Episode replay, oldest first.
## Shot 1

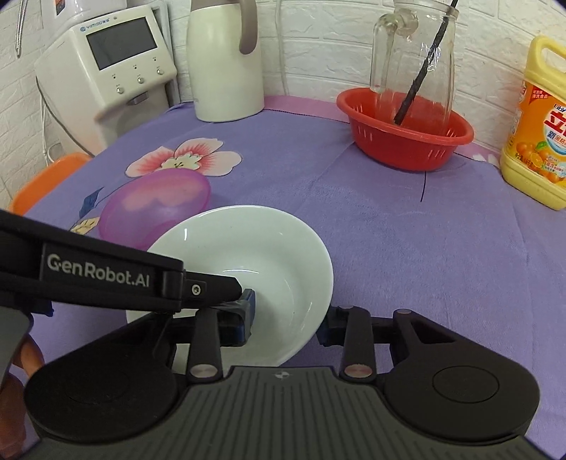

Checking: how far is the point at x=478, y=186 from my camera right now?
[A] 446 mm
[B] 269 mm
[B]
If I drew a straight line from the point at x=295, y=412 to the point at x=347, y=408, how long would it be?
11 mm
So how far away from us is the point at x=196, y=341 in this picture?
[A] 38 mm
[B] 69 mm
[B]
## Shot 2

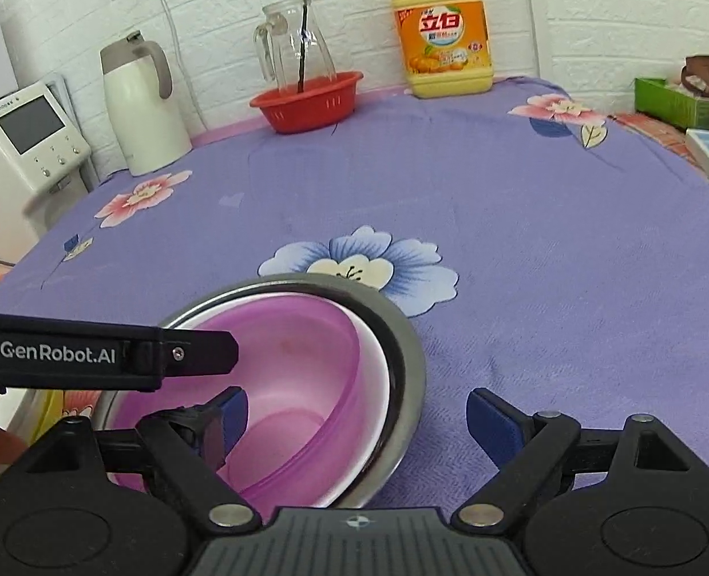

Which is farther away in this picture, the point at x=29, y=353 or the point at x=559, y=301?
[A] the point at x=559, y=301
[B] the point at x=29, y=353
[A]
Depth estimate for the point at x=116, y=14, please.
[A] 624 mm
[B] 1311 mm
[A]
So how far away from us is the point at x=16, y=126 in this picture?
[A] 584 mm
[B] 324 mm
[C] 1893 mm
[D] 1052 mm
[A]
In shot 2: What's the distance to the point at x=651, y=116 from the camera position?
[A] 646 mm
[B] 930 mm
[A]
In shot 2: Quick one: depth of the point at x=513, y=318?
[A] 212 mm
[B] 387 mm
[A]
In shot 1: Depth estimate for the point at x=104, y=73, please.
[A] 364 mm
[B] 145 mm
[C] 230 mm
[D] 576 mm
[A]
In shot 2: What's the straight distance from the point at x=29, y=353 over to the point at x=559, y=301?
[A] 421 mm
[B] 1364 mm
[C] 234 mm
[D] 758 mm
[C]
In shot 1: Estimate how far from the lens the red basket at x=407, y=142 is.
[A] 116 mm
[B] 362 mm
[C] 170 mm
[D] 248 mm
[D]
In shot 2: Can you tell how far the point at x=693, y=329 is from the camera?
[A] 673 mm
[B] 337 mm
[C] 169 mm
[C]
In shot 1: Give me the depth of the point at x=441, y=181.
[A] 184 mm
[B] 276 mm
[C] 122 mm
[B]
